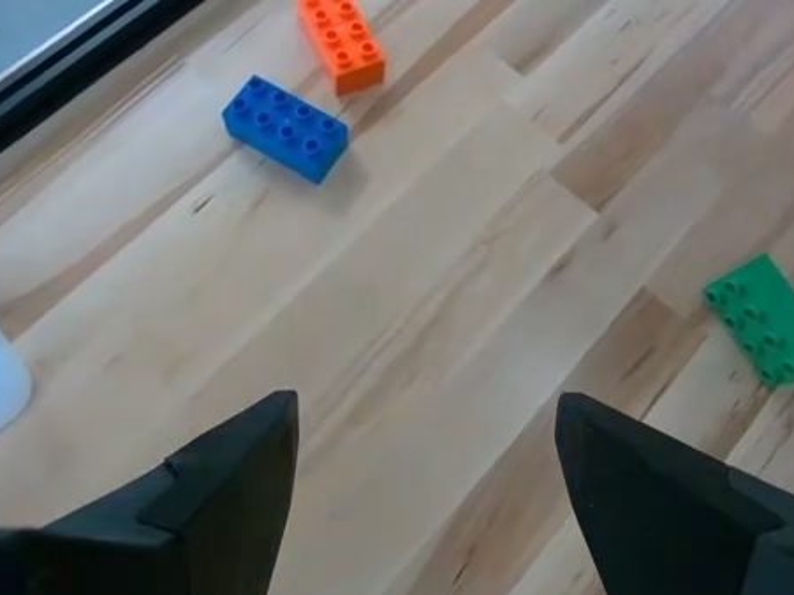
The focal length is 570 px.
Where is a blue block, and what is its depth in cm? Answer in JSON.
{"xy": [273, 122], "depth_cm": 31.4}
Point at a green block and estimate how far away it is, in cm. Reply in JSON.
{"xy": [782, 340], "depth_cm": 28.2}
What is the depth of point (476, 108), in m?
0.34
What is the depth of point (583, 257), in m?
0.32
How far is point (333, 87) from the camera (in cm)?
33.9
